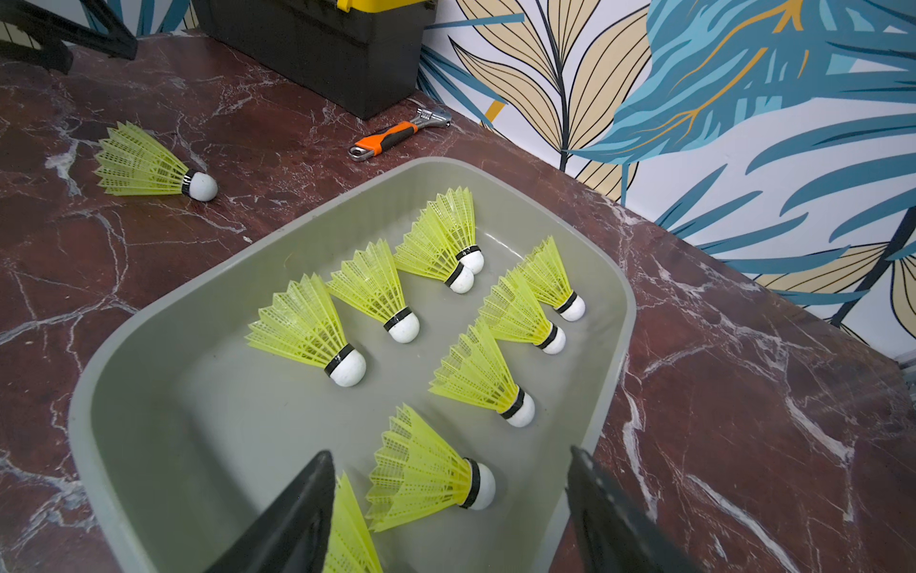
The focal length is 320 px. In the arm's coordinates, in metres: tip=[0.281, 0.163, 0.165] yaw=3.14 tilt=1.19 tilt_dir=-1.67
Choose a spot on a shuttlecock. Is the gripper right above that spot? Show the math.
Shuttlecock: at (138, 168)
Spot straight below the gripper: (405, 520)
Offset right in the picture ≈ -0.275 m
Offset up in the picture ≈ 0.249 m
Picture right, in the arm's axes = (cos(yaw), sin(yaw)) = (cos(3.14), sin(3.14)) = (-1.000, 0.002)
Picture up, in the arm's axes = (-sin(yaw), cos(yaw)) = (-0.002, -1.000)
Move = offset right × picture right + offset up × picture up = -0.275 × (-1.000, 0.002) + 0.249 × (-0.002, -1.000) = (0.275, -0.250) m
Goal = tip + move = (0.281, 0.163) + (0.275, -0.250) = (0.556, -0.087) m
Distance to move = √(0.275² + (-0.250)²) = 0.372 m
Lined up (within 0.02 m)? 0.372 ≥ 0.02, so no
